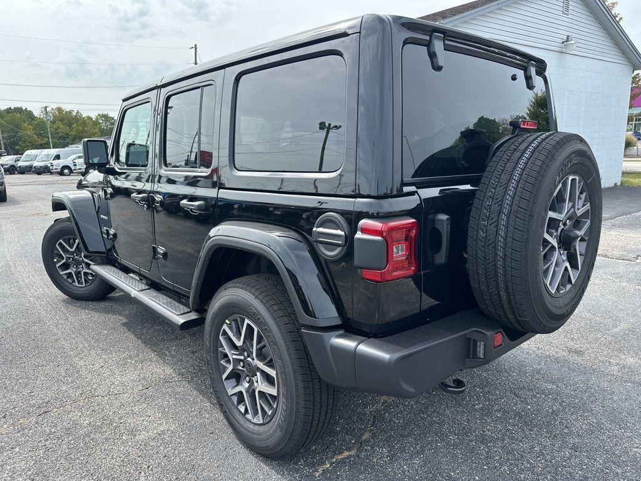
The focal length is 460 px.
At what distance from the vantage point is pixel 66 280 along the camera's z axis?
186 inches

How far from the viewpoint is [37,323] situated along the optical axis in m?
4.18

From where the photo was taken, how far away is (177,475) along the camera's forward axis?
2213 mm

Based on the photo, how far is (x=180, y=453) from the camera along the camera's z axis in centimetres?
237

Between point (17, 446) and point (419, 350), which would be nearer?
point (419, 350)

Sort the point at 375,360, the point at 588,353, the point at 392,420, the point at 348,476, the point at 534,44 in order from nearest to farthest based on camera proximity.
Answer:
the point at 375,360
the point at 348,476
the point at 392,420
the point at 588,353
the point at 534,44

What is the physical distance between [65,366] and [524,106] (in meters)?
3.59

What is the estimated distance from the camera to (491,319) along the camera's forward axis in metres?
2.20

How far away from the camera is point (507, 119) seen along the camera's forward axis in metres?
2.60

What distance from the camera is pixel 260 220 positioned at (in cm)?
232

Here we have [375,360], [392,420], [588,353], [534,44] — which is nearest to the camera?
[375,360]

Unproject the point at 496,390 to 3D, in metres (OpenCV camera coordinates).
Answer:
(1.13, 0.96, 2.93)

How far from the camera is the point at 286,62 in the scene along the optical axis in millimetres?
2266

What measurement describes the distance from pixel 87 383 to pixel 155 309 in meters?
0.71

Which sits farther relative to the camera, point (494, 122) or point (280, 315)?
point (494, 122)

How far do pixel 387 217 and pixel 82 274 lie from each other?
397cm

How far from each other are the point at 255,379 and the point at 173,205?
1301 mm

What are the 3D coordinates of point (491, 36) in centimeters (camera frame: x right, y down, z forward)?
(424, -504, 1129)

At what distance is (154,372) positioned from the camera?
3.23 metres

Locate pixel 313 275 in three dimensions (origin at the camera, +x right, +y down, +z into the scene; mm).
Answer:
(-32, 153, 2012)

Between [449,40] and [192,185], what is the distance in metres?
1.66

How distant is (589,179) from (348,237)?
1.31 metres

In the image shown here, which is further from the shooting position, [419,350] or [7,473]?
[7,473]
